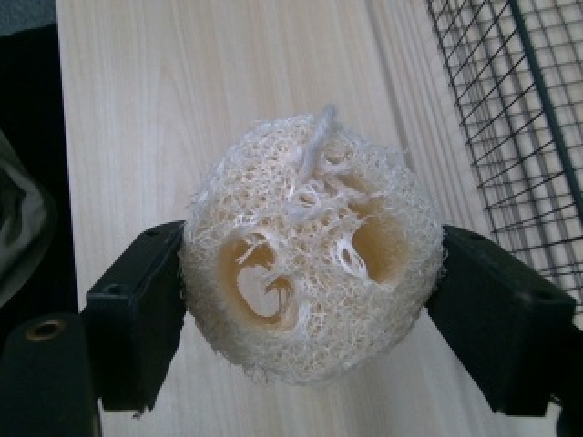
At what distance from the camera does the loofah at column 312, row 246 appear?
about 7.8 centimeters
At what distance from the camera does the spot at pixel column 325, row 315 appear?
about 7.8 centimeters
At what distance from the camera does the spot at pixel column 93, row 88 appear?
about 25.6 centimeters
At what distance from the camera does the spot at pixel column 297, row 237 appear?
about 7.7 centimeters
At what distance from the camera does the spot at pixel column 42, row 182 appear?
about 36.4 centimeters
At what distance from the camera does the spot at pixel column 450, row 153 appear?
about 24.2 centimeters
